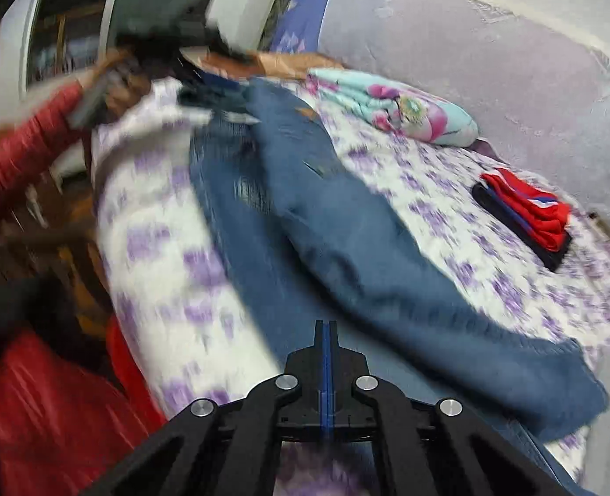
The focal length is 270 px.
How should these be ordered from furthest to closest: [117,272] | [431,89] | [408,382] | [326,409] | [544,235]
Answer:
[431,89]
[544,235]
[117,272]
[408,382]
[326,409]

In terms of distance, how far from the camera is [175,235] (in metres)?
0.197

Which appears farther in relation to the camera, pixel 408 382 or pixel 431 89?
pixel 431 89

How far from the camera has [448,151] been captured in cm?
65.5

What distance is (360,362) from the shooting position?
87mm

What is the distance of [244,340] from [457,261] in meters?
0.247

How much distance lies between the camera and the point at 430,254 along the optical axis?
27.0cm

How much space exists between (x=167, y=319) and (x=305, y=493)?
0.123 metres

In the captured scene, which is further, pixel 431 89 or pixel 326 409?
pixel 431 89

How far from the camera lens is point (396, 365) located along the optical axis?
0.147 metres

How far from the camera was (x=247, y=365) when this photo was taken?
132mm

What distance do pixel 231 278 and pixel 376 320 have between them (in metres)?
0.097

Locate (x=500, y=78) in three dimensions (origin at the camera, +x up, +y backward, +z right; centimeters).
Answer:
(57.8, -58.5, 62.9)

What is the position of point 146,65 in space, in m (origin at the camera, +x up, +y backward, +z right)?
(0.211, -0.218, -0.187)

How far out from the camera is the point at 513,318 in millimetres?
225

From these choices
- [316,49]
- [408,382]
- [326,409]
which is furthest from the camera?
[316,49]

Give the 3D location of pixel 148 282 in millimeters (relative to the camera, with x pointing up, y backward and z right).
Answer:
(-22, -165, -110)

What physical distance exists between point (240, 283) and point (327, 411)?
118 mm

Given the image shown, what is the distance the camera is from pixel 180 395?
4.49 inches

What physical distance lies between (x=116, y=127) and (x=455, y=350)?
509mm

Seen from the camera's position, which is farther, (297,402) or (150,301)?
(150,301)

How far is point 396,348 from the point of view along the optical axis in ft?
0.510

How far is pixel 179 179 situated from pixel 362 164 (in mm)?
274
